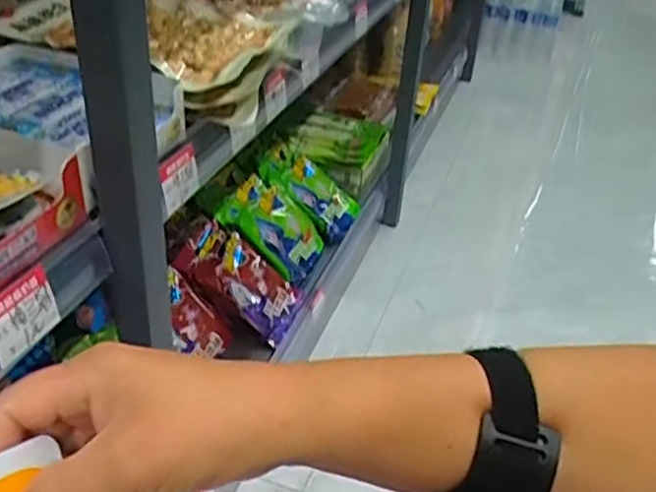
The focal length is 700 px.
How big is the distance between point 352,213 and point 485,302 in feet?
0.918

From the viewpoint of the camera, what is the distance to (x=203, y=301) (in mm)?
906

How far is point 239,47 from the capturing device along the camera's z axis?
0.573 metres

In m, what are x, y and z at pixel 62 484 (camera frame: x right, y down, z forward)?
(-0.101, 0.091, 0.266)

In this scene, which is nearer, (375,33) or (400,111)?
(400,111)

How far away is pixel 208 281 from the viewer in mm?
905

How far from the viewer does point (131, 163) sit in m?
0.422

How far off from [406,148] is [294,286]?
16.75 inches

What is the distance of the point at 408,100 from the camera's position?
1.231 m

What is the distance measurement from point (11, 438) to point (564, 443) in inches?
9.12

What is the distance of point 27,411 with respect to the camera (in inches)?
11.08

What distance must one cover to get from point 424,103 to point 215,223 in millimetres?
658

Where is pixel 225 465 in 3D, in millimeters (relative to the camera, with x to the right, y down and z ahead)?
(-40, 86, 274)

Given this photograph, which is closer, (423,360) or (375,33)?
(423,360)

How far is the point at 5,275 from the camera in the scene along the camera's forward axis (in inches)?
15.39

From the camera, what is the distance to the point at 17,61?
1.799 feet

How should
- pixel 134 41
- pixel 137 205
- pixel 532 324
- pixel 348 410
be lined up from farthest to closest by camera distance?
pixel 532 324 → pixel 137 205 → pixel 134 41 → pixel 348 410

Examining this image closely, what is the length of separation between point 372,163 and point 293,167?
0.158 m

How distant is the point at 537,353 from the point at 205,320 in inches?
24.79

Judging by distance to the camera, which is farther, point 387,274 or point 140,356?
point 387,274

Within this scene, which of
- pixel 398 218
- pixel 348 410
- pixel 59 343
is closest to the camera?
pixel 348 410

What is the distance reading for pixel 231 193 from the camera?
1.046 metres

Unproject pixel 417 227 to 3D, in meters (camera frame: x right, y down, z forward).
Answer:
(0.172, -0.035, 1.345)
